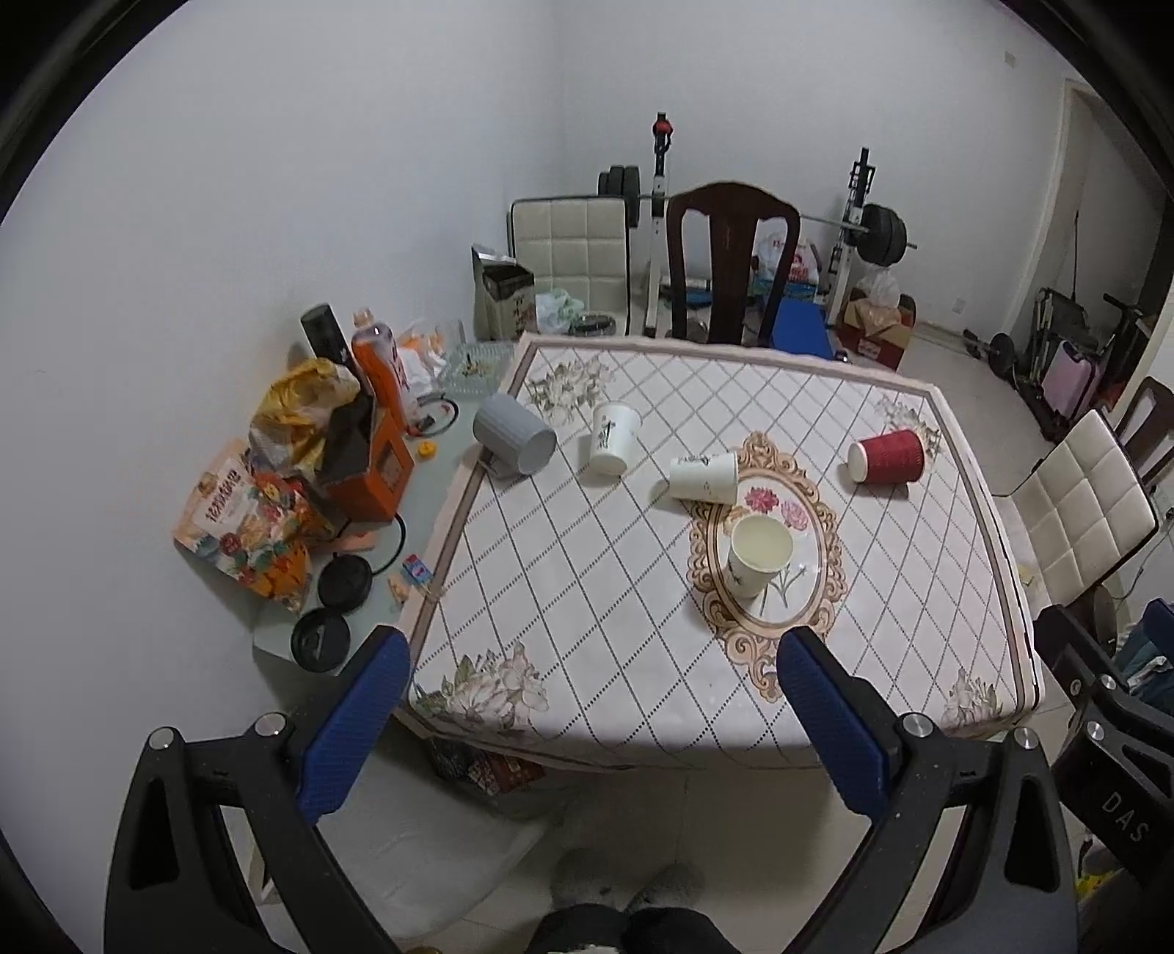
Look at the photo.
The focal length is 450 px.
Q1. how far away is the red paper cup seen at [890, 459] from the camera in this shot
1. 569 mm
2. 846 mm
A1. 1

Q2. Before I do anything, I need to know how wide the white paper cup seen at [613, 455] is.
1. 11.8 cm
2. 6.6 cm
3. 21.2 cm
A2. 2

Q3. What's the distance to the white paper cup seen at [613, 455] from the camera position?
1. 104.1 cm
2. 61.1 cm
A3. 2

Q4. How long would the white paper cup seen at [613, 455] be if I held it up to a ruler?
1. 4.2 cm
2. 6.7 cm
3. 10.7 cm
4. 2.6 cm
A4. 3

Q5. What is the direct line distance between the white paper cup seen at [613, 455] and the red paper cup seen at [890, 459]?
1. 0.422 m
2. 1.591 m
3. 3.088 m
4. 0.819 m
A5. 1

